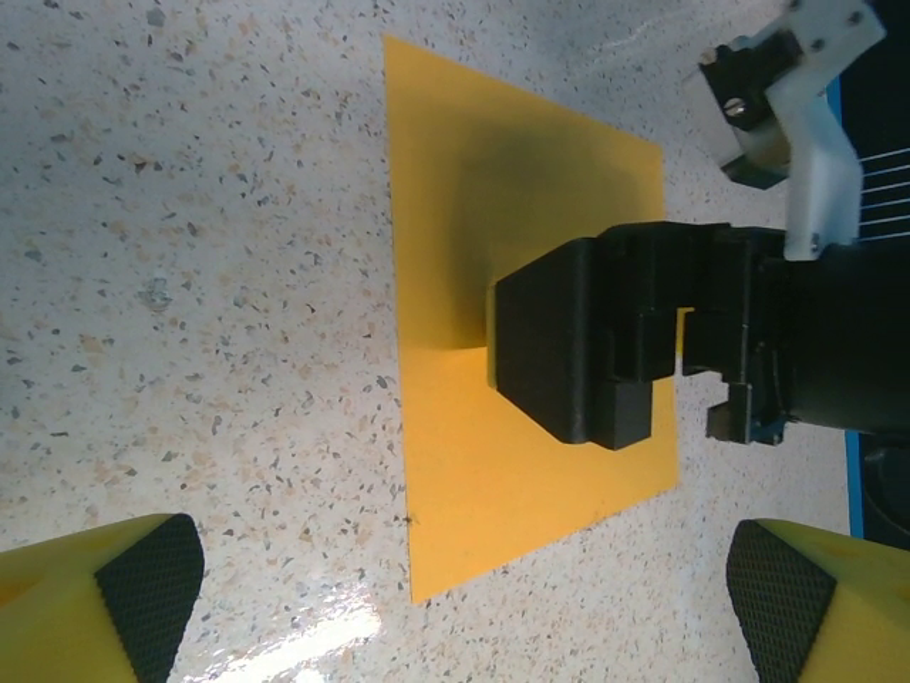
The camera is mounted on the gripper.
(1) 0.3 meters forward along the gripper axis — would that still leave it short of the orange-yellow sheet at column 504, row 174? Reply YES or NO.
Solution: NO
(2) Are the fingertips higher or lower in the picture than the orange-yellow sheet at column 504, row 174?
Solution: lower
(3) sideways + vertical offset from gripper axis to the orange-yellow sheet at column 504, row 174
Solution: right: 0.6 inches, up: 1.2 inches
